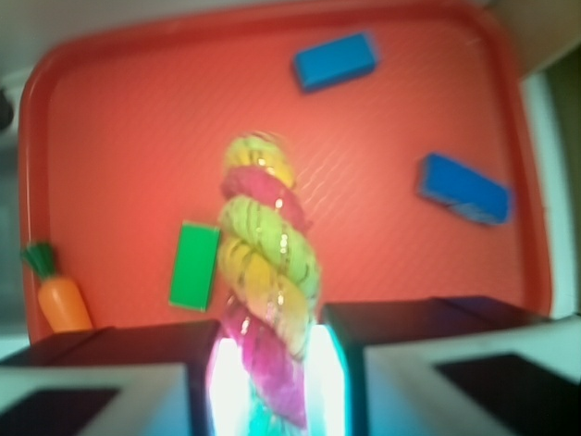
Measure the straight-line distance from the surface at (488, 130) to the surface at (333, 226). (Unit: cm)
15.4
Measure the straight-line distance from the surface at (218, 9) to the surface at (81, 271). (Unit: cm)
24.6
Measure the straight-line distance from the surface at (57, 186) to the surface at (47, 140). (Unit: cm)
4.3
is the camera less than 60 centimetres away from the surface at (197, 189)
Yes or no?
Yes
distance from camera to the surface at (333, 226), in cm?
24.7
